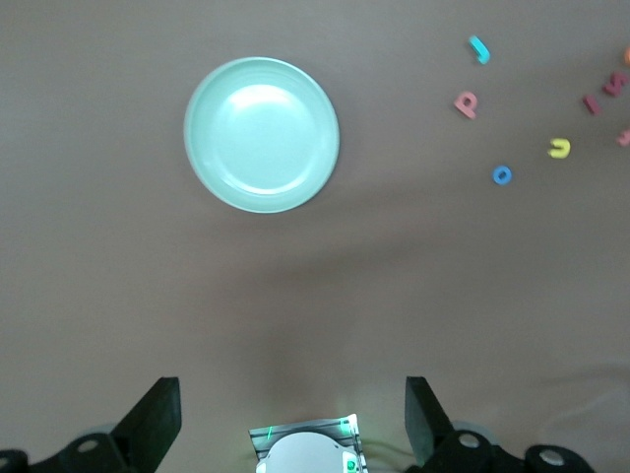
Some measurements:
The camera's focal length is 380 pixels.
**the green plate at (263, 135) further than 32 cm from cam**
Yep.

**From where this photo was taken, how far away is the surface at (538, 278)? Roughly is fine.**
~59 cm.

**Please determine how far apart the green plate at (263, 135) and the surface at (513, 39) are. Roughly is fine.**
~34 cm.

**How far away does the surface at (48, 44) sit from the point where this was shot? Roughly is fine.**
~48 cm.

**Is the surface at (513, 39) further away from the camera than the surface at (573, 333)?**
Nope.

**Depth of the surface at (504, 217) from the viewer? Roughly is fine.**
~56 cm.

